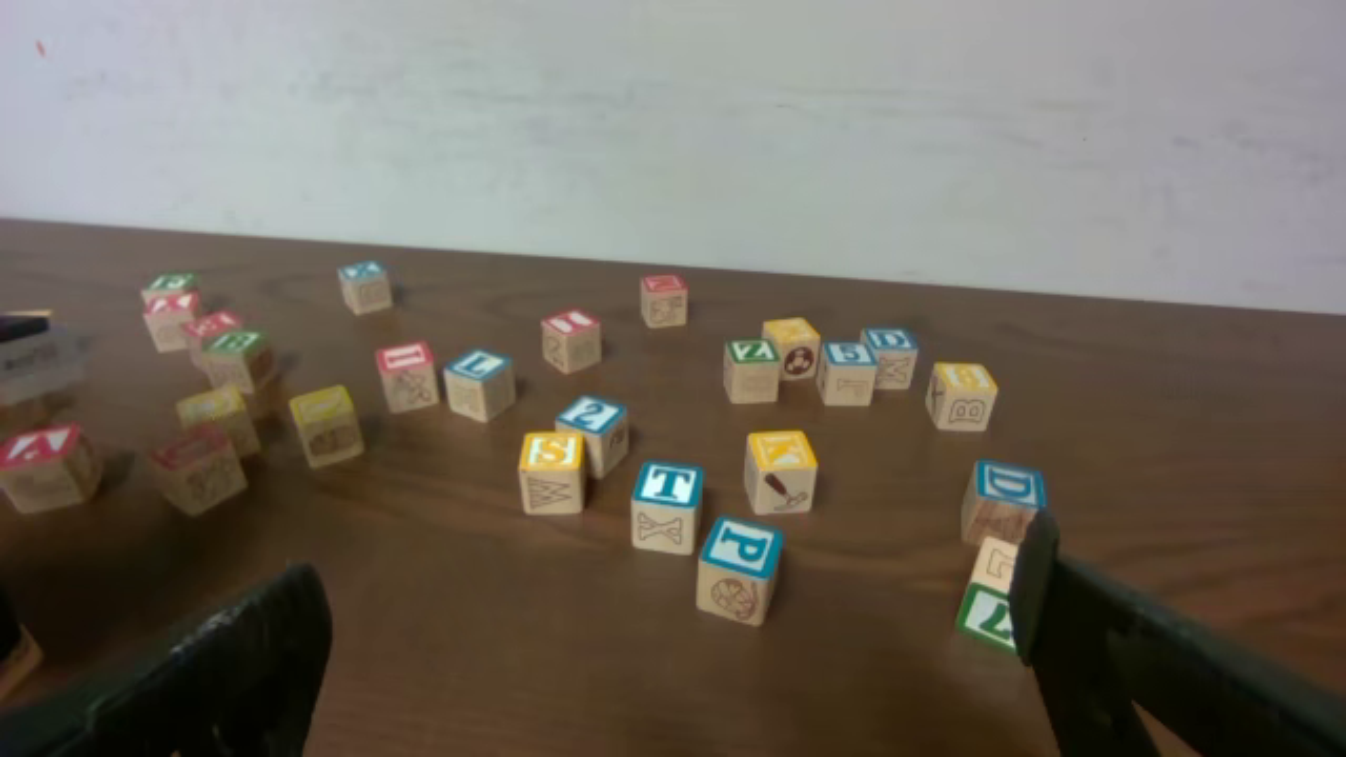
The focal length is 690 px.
* **width of the green-bordered cube at 749,354 in scene (centimetres):** 3
* **the block at 741,554 measured width (centimetres):** 3
* **distance camera to the block at 741,554 (centimetres):** 28
* **the paler cube at 596,419 distance to camera (centimetres):** 36
